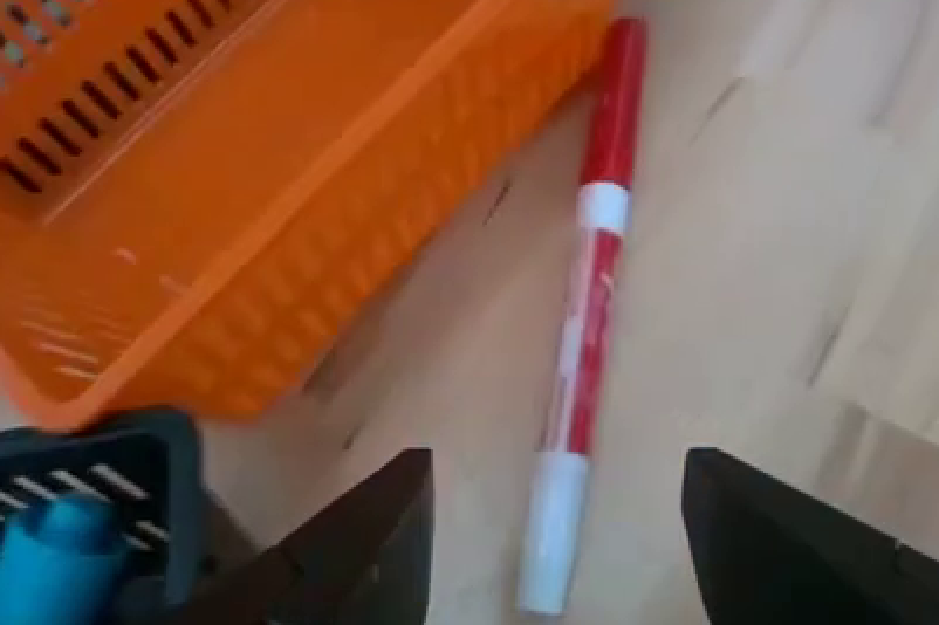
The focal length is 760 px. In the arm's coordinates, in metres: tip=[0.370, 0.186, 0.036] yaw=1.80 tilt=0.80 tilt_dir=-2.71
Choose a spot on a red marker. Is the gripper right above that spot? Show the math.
Red marker: pixel (556, 502)
Spot straight below the gripper: (595, 543)
Error right in the picture ~ -0.006 m
Error up in the picture ~ 0.006 m
Picture right, in the arm's axes = (cos(yaw), sin(yaw)) = (cos(1.80), sin(1.80)) = (-0.227, 0.974)
Picture up, in the arm's axes = (-sin(yaw), cos(yaw)) = (-0.974, -0.227)
Move = error right * picture right + error up * picture up = -0.006 * (-0.227, 0.974) + 0.006 * (-0.974, -0.227) = (-0.004, -0.007) m
Goal = tip + move = (0.370, 0.186) + (-0.004, -0.007) = (0.366, 0.179) m
Distance to move = sqrt((-0.004)**2 + (-0.007)**2) = 0.008 m
Lined up (within 0.02 m)? 0.008 < 0.02, so yes
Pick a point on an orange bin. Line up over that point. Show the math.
Orange bin: pixel (167, 122)
Spot straight below the gripper: (595, 543)
Error right in the picture ~ -0.104 m
Error up in the picture ~ 0.112 m
Picture right, in the arm's axes = (cos(yaw), sin(yaw)) = (cos(1.80), sin(1.80)) = (-0.227, 0.974)
Picture up, in the arm's axes = (-sin(yaw), cos(yaw)) = (-0.974, -0.227)
Move = error right * picture right + error up * picture up = -0.104 * (-0.227, 0.974) + 0.112 * (-0.974, -0.227) = (-0.085, -0.127) m
Goal = tip + move = (0.370, 0.186) + (-0.085, -0.127) = (0.285, 0.059) m
Distance to move = sqrt((-0.085)**2 + (-0.127)**2) = 0.153 m
Lined up before the move (within 0.02 m)? 0.153 >= 0.02, so no
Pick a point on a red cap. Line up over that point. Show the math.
Red cap: pixel (624, 59)
Spot straight below the gripper: (595, 543)
Error right in the picture ~ 0.015 m
Error up in the picture ~ 0.108 m
Picture right, in the arm's axes = (cos(yaw), sin(yaw)) = (cos(1.80), sin(1.80)) = (-0.227, 0.974)
Picture up, in the arm's axes = (-sin(yaw), cos(yaw)) = (-0.974, -0.227)
Move = error right * picture right + error up * picture up = 0.015 * (-0.227, 0.974) + 0.108 * (-0.974, -0.227) = (-0.109, -0.010) m
Goal = tip + move = (0.370, 0.186) + (-0.109, -0.010) = (0.261, 0.176) m
Distance to move = sqrt((-0.109)**2 + (-0.010)**2) = 0.109 m
Lined up before the move (within 0.02 m)? 0.109 >= 0.02, so no
